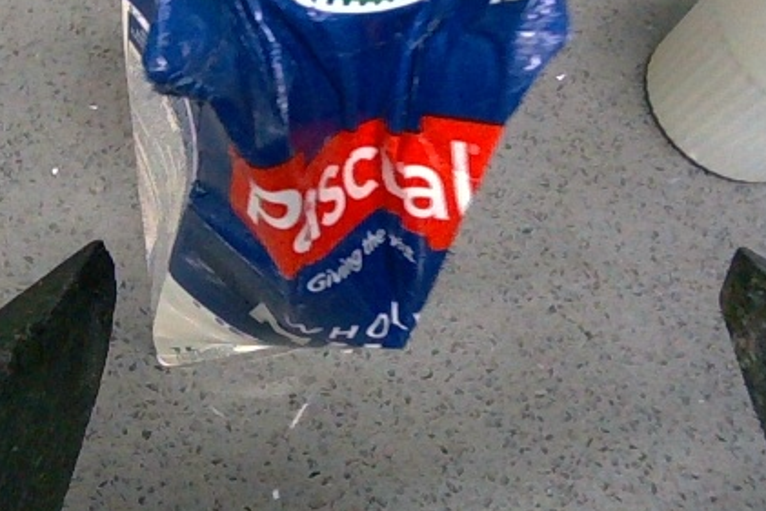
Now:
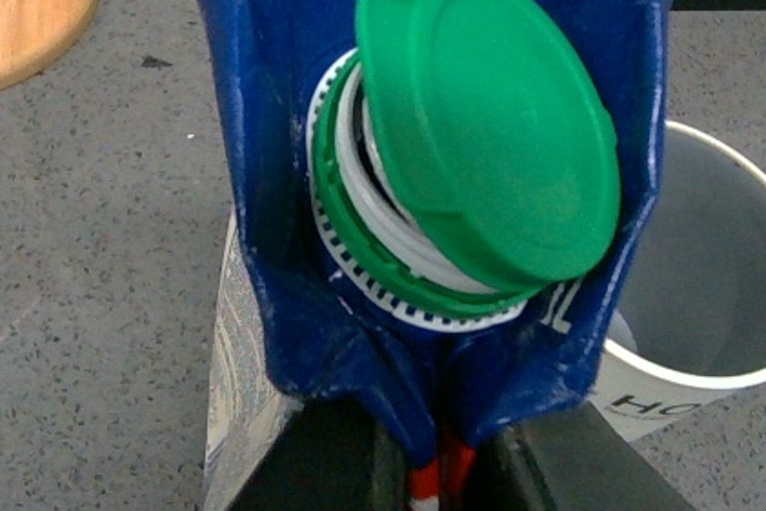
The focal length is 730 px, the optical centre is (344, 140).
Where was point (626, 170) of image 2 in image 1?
on the gripper
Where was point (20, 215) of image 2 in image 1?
out of view
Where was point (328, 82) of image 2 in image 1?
moved
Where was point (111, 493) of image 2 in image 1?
hidden
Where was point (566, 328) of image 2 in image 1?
on the gripper
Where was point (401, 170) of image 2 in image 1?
moved
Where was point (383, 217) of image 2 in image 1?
moved
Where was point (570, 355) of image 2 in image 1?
on the gripper
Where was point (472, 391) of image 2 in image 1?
on the gripper
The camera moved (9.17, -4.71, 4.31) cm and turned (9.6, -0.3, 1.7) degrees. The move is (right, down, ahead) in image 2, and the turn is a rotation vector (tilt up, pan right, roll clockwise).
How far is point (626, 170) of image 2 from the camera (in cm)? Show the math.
Match in image 1: it moves with the camera, so can't triangulate
Depth by eye ≈ 6.9 cm
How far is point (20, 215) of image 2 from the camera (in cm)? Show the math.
Match in image 1: out of view, so can't triangulate
Depth by eye ≈ 27.5 cm
